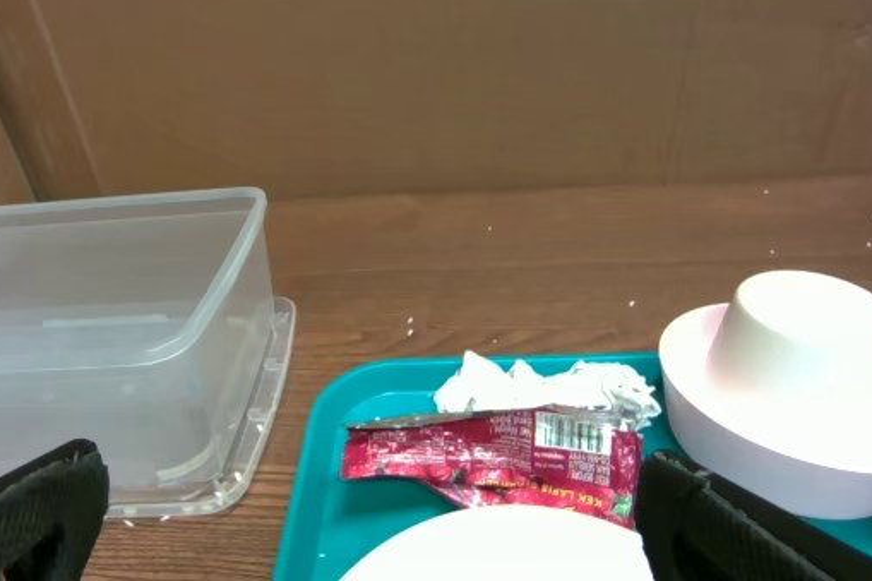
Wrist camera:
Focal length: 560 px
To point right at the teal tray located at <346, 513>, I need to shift 0.013 m to the left and 0.157 m down.
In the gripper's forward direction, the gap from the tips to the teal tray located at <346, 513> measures 0.127 m.
